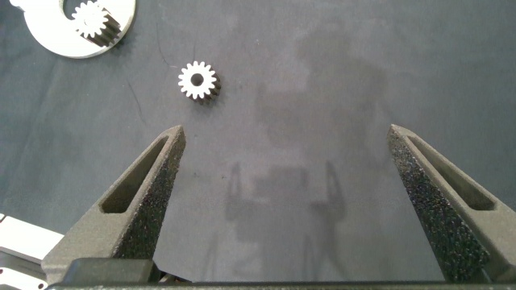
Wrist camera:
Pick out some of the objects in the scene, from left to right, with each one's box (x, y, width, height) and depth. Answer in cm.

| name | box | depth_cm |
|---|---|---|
| metal gear | [72, 1, 49, 46] | 28.6 |
| metal gear | [178, 61, 43, 41] | 29.6 |

